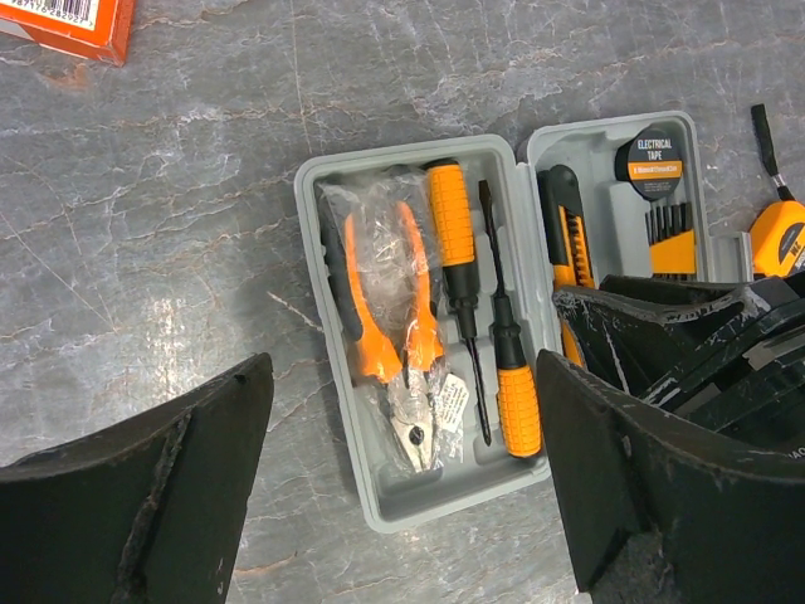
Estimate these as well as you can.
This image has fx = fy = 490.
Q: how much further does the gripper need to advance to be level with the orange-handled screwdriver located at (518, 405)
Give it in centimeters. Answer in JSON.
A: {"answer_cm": 5.6}
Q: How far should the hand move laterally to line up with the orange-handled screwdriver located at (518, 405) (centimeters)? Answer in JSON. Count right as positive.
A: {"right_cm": 6.4}
